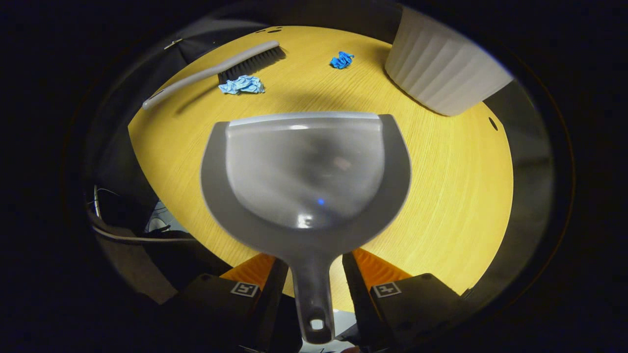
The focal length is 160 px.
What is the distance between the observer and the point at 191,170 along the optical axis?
163 millimetres

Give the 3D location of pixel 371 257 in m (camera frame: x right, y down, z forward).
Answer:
(0.047, 0.073, 0.110)

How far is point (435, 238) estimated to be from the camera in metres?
0.142

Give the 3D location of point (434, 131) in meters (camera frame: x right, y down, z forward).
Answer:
(0.175, -0.081, 0.169)

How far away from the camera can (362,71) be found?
0.629ft

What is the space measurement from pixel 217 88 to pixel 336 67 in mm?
207

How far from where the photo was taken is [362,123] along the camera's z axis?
15.7 cm

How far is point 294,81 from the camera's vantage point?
0.610 ft

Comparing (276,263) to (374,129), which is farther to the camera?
(374,129)

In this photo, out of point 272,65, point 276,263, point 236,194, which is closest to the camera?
point 276,263

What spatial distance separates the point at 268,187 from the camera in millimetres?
152

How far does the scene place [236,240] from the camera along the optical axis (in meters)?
0.147

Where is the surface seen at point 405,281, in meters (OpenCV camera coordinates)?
(0.053, 0.067, 0.061)

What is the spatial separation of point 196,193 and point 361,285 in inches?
8.09

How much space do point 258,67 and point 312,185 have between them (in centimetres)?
24.3

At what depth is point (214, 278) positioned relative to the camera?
62 mm

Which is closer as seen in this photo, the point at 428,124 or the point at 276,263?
the point at 276,263

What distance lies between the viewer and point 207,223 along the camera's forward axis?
0.150 metres

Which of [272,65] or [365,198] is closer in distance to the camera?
[365,198]

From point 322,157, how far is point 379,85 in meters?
0.170

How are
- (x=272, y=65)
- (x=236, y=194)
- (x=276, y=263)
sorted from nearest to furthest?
(x=276, y=263)
(x=236, y=194)
(x=272, y=65)

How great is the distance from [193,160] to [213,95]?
0.130 meters

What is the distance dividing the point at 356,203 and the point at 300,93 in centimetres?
17.3
